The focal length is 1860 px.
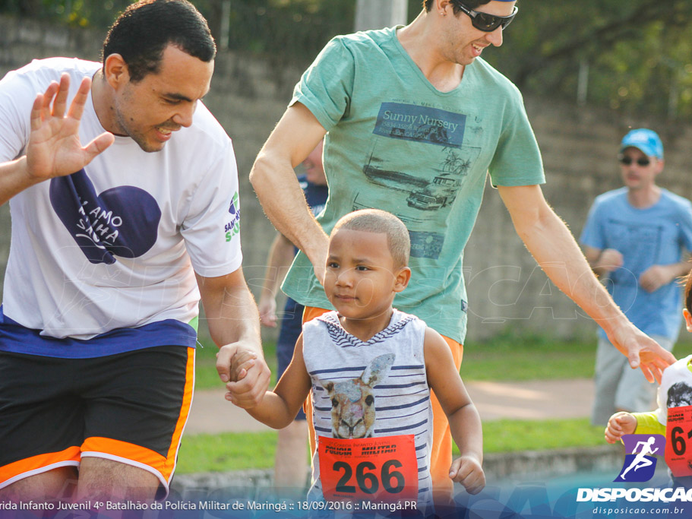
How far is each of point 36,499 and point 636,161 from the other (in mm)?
8377

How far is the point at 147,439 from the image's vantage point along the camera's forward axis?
239 inches

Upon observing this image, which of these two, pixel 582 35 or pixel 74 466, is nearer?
pixel 74 466

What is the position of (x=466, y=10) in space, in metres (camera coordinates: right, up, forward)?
(0.42, 0.86, 6.44)

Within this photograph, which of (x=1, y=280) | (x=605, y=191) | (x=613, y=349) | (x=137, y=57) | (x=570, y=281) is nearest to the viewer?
(x=137, y=57)

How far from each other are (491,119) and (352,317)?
152 cm

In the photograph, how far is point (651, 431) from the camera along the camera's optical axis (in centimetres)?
709

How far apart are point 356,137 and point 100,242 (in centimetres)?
108

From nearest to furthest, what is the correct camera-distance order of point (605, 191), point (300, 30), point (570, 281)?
point (570, 281), point (300, 30), point (605, 191)

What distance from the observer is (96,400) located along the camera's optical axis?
20.1 ft

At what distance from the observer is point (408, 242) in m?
5.98

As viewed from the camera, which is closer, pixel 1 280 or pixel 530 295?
pixel 1 280

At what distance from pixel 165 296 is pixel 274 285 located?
7.41 metres

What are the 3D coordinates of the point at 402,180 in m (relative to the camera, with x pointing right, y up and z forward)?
(0.20, 0.28, 6.62)

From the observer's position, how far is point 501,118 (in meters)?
6.97

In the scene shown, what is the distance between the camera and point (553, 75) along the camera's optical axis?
27.8m

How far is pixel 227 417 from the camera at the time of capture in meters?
14.6

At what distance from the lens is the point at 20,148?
5845 millimetres

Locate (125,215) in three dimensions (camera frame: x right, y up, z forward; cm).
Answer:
(-71, 14, 603)

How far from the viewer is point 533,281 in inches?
1011

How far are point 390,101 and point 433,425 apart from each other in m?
1.15

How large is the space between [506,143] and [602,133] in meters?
18.7

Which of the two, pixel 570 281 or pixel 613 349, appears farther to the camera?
pixel 613 349
